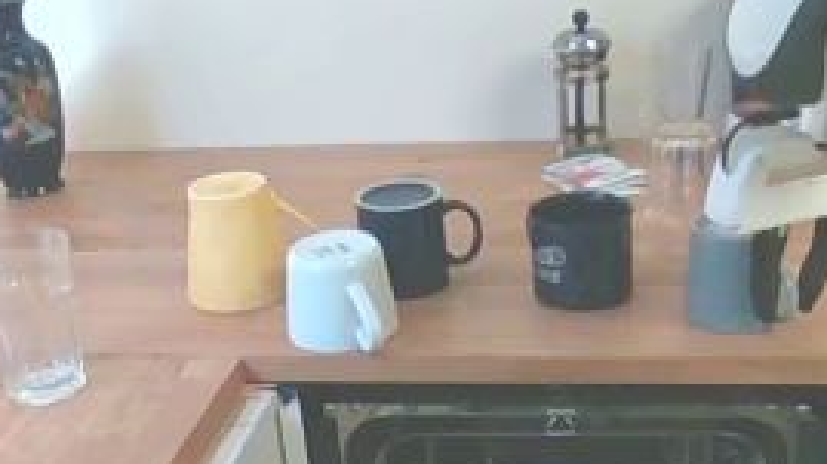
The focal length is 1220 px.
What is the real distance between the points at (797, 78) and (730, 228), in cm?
17.7
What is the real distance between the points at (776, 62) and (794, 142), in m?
0.156
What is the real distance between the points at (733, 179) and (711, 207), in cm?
3.2
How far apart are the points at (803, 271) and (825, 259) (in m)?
0.024
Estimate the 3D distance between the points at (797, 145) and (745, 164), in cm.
5.0
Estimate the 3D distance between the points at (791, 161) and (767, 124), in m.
0.037
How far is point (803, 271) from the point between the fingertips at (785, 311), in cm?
3.7
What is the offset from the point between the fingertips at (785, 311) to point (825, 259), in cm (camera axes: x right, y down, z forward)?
2.8, -4.4, -2.1
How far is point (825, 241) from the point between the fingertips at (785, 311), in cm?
7.2
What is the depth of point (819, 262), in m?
1.028
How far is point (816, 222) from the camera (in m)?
1.022
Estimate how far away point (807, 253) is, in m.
1.038
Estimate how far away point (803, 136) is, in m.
0.940
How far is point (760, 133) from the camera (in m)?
0.931
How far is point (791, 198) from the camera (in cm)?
96.0
